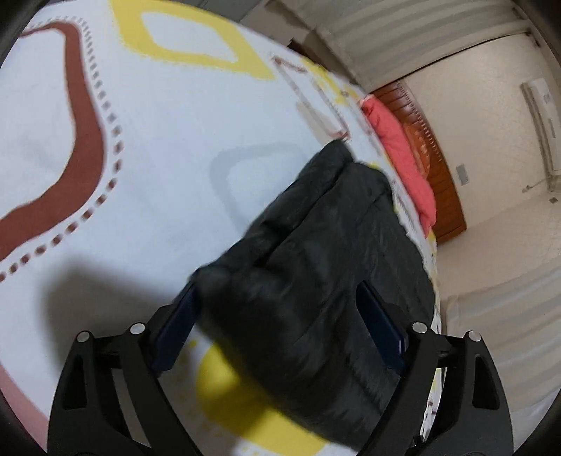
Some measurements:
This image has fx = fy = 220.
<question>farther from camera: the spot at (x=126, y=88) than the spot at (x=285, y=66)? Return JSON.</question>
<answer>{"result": false}</answer>
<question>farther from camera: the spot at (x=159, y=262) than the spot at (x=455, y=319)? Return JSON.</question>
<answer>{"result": false}</answer>
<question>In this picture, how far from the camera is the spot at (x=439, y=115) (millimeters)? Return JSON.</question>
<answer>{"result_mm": 1151}</answer>
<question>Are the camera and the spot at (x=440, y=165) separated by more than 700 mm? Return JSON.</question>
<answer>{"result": true}</answer>
